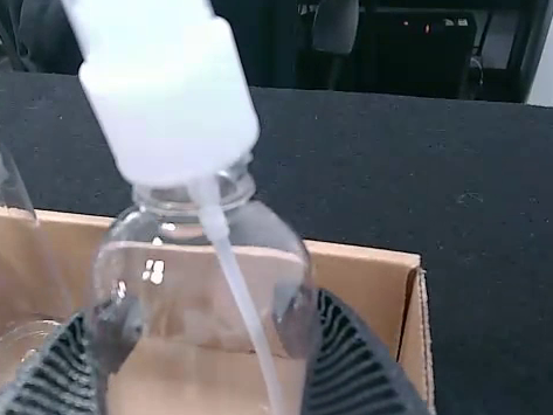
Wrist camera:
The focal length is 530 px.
<question>Which one is farther, camera-wise: point [434, 62] or the bottle at [201, 267]?</question>
<answer>point [434, 62]</answer>
<question>Please compute the straight-line distance between point [306, 187] and the bottle at [201, 267]. Report lengths in cm.</question>
<answer>16.9cm</answer>
<question>For my depth test, please say which of point [113, 205] and point [477, 312] is the farther object.</question>
<answer>point [113, 205]</answer>
<question>Point [394, 200] or point [534, 332]: which one is farther away from the camera?</question>
<answer>point [394, 200]</answer>
<question>I'm wondering how far point [505, 163] is from point [534, 332]. Report lengths in cm.</question>
<answer>10.4cm</answer>
<question>Could you estimate how far point [306, 187] is from the camera? Report lengths in cm.</question>
<answer>26.1cm</answer>
